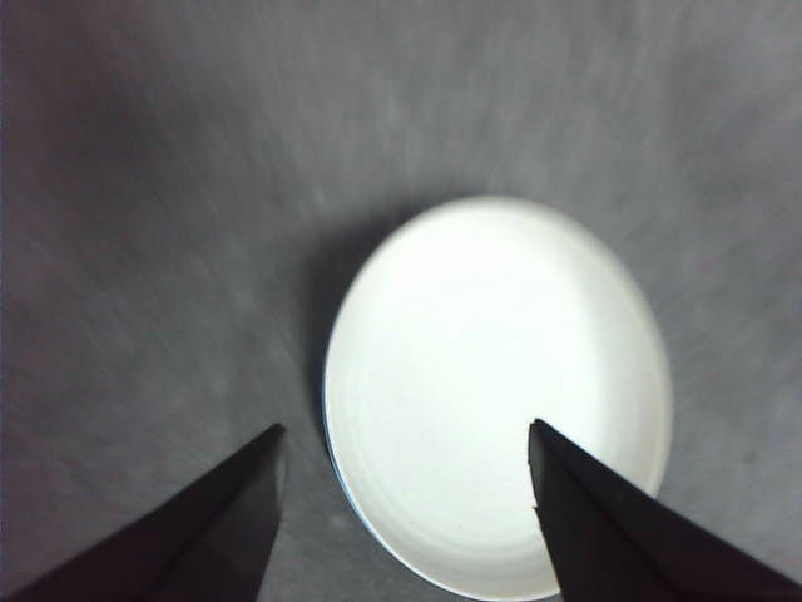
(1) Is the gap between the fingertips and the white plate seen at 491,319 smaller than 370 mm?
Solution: Yes
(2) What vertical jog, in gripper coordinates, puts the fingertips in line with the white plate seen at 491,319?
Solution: 54 mm down
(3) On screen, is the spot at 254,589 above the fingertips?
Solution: No
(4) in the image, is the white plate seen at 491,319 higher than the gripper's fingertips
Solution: Yes
